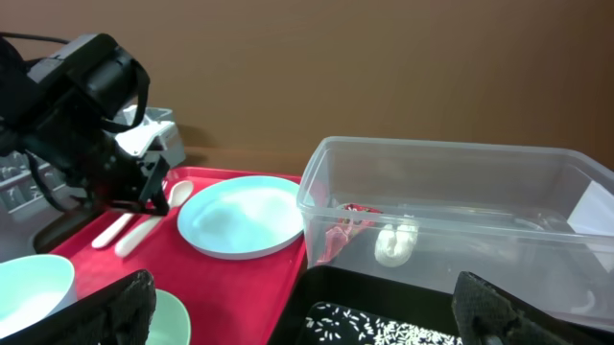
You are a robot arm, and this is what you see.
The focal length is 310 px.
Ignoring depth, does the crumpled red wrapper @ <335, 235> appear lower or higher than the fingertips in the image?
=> Higher.
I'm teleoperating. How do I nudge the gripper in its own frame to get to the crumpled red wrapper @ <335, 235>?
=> 28 millimeters right; 103 millimeters down; 168 millimeters forward.
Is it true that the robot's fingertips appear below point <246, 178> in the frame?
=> Yes.
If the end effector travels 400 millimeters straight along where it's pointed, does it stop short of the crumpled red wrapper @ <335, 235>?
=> No.
